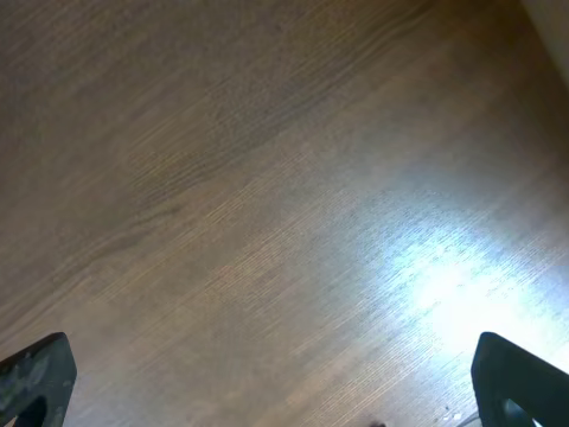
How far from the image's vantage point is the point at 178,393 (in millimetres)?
385

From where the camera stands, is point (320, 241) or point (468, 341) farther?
point (468, 341)

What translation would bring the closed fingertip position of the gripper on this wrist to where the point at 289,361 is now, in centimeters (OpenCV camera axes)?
(0.7, 11.7, 30.1)

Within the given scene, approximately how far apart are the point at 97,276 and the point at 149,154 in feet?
0.409

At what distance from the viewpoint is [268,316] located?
0.385m

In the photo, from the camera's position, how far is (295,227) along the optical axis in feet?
1.228

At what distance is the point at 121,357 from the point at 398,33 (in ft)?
1.338

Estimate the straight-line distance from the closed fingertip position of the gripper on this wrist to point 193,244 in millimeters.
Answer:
281

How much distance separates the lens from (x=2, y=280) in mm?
344

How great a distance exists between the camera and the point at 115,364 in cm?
37.1

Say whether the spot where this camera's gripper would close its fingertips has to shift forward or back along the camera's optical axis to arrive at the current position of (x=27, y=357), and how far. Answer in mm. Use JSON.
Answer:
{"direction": "back", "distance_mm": 18}

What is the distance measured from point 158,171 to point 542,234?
40.2 centimetres

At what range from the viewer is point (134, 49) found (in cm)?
32.9

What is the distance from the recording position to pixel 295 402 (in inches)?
15.92

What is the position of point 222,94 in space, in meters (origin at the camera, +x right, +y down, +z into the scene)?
(-0.056, -0.107, 0.345)

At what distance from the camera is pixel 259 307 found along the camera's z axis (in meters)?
0.382

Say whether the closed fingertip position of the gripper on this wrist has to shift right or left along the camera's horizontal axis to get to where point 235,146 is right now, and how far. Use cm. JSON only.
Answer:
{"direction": "left", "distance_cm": 4.3}

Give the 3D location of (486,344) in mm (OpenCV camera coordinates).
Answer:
(47, 31, 90)

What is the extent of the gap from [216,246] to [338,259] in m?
0.121

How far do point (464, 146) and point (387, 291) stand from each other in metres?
0.165

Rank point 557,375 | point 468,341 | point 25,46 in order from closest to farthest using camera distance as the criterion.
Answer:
point 557,375, point 25,46, point 468,341

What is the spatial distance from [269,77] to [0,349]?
1.170 ft

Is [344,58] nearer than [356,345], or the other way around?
[344,58]

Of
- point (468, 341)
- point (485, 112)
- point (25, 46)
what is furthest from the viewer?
point (468, 341)

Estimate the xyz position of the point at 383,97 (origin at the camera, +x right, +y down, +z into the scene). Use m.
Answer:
(0.094, -0.110, 0.367)

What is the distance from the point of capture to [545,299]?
428 mm

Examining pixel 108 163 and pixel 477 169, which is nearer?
pixel 108 163
